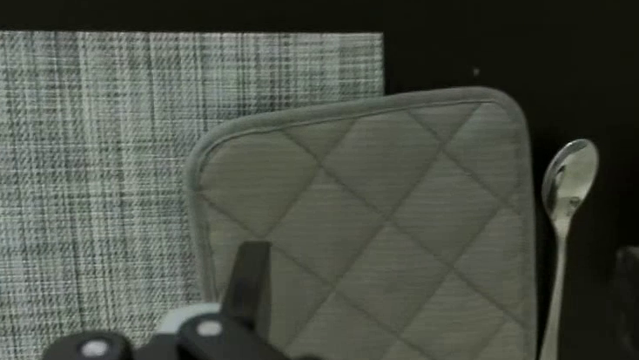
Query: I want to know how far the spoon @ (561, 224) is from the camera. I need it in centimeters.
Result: Roughly 40.1 centimeters from the viewpoint.
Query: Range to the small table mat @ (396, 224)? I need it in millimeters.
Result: 376 millimeters, roughly.
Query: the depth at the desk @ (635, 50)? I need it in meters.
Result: I'd estimate 0.393 meters.
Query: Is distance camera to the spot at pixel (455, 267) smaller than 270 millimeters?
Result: no
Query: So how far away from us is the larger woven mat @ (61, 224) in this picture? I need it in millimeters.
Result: Roughly 353 millimeters.
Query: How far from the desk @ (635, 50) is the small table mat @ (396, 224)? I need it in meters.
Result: That's roughly 0.182 meters.
